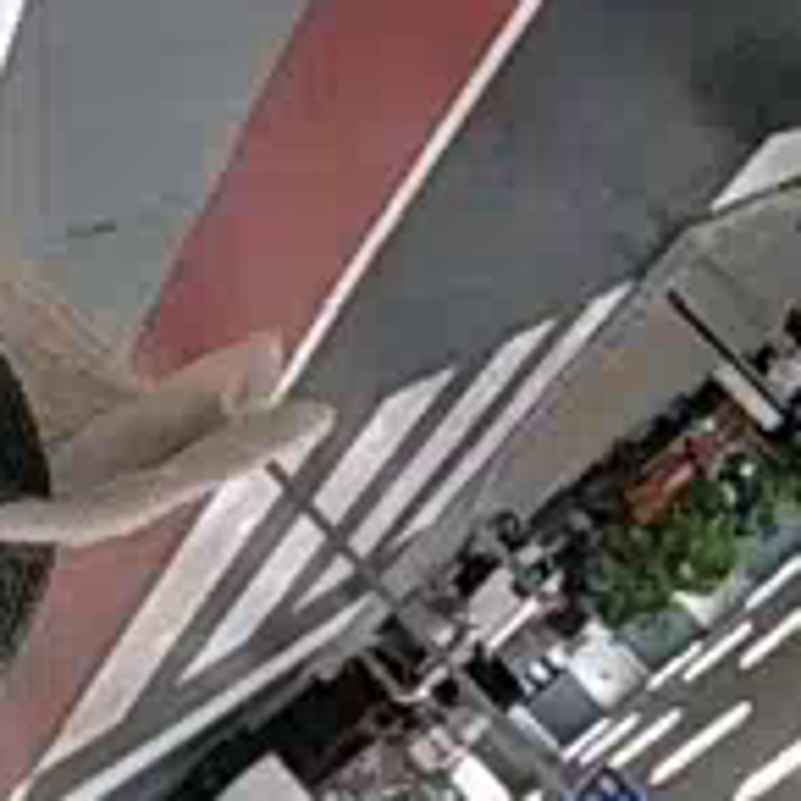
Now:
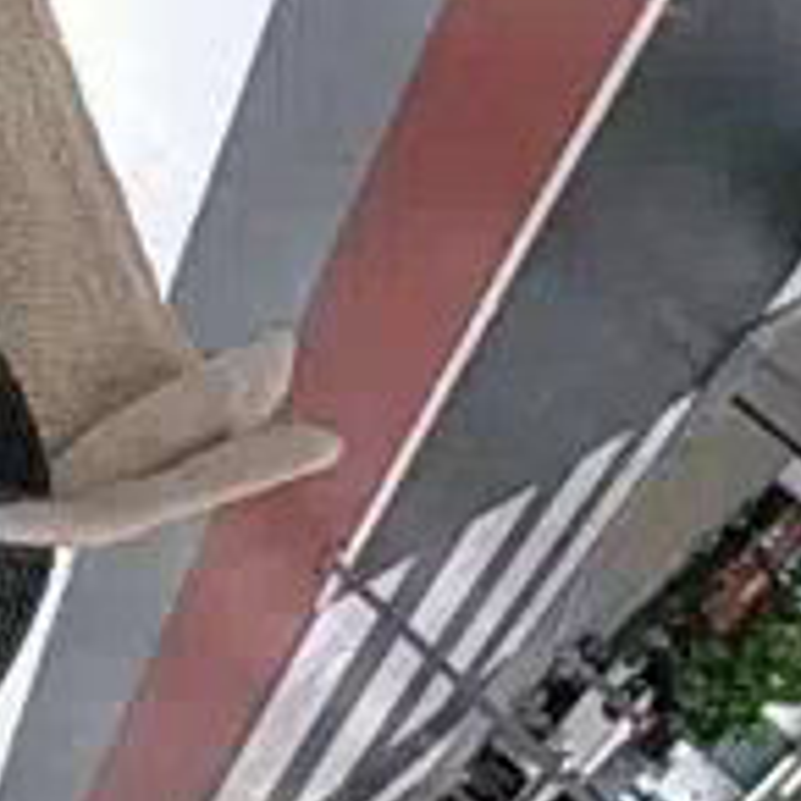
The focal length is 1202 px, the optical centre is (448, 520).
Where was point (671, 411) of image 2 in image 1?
[603, 300]
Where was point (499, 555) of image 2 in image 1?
[414, 433]
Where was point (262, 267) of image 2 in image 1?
[171, 137]
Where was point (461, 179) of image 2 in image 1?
[384, 61]
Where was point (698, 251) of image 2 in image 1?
[637, 146]
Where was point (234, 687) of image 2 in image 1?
[137, 540]
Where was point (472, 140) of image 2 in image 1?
[396, 24]
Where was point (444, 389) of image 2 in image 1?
[362, 266]
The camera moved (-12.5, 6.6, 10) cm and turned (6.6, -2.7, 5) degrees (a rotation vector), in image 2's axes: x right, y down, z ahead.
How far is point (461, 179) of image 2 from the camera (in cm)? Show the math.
Same point in image 1: (384, 61)
Lens distortion: small
Without the rotation = (384, 61) rotated by (-6.6, 2.7, -5) degrees = (410, 219)
Parallax in x = 410 − 461 = -51 px
Pixels from centre = 410 − 448 = -38 px
Depth = (focal length × move right − pixels from centre × move ahead) / parallax = (1202 × (-12.5) − (-38) × 10) / (-51) = (-15025 − (-380)) / (-51) = -14645 / (-51) = 287.2 cm
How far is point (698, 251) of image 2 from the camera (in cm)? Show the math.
Same point in image 1: (637, 146)
Lens distortion: small
Without the rotation = (637, 146) rotated by (-6.6, 2.7, -5) degrees = (662, 274)
Parallax in x = 662 − 698 = -36 px
Pixels from centre = 662 − 448 = 214 px
Depth = (focal length × move right − pixels from centre × move ahead) / parallax = (1202 × (-12.5) − 214 × 10) / (-36) = (-15025 − 2140) / (-36) = -17165 / (-36) = 476.8 cm
